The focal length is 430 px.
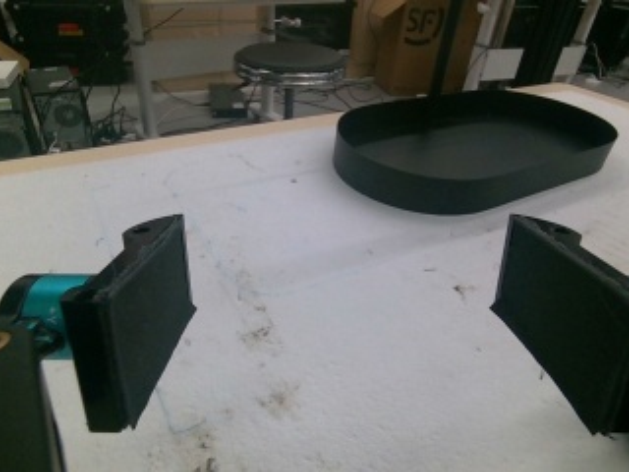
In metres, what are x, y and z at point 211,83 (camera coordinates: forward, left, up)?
(2.367, 0.577, 0.850)

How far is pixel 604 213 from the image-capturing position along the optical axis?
1.111 feet

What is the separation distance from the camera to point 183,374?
19.1cm

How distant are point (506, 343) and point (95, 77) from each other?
2710mm

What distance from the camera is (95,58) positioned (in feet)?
7.61

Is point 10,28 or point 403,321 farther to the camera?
point 10,28

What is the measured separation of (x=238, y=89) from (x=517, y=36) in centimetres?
160.4

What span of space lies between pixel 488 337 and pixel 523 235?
143 mm

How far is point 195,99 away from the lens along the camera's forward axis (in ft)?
7.53

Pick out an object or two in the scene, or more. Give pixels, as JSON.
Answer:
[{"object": "oval tray", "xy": [470, 172]}]

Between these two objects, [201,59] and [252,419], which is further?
[201,59]

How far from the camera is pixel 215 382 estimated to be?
0.19 m

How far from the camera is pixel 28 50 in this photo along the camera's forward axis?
2224 millimetres

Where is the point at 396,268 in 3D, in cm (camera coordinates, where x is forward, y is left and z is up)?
(26.3, -5.0, -2.0)

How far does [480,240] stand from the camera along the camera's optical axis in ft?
0.96

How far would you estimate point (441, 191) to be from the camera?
0.31 meters

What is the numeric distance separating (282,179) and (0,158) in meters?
1.22

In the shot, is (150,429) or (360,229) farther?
(360,229)
